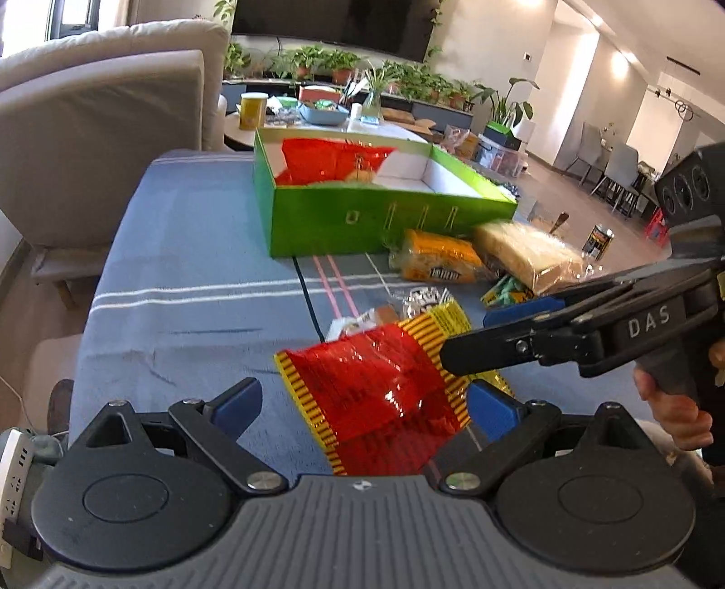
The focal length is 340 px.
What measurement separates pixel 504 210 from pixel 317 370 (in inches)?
12.08

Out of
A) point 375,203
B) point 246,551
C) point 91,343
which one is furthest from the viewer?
point 375,203

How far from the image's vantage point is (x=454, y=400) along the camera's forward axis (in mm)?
159

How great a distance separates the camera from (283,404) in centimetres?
19.1

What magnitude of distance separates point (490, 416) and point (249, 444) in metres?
0.13

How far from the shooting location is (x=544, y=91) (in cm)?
313.1

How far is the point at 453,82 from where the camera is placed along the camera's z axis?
2538 millimetres

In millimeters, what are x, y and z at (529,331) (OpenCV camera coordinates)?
(65, 11, 121)

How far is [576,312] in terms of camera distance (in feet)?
0.36

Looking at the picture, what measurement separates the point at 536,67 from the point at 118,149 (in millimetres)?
3929

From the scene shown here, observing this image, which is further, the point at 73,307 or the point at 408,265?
the point at 73,307

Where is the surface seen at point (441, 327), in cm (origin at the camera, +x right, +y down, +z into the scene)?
(4.3, 1.4, 18.3)

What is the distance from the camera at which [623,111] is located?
335.2 centimetres

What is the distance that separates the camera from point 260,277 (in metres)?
0.27

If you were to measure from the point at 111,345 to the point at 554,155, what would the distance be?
4.84m

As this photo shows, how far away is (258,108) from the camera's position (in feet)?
2.90

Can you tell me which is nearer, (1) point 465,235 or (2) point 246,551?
(2) point 246,551

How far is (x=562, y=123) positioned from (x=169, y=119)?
4.59 metres

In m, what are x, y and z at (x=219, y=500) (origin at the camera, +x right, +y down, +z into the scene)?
(-0.027, 0.037, 0.051)

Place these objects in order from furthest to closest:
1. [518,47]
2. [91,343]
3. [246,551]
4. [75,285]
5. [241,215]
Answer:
[518,47]
[75,285]
[241,215]
[91,343]
[246,551]

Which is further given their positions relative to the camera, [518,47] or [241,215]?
[518,47]

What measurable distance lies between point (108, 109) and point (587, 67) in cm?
481.1

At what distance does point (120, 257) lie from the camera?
250mm
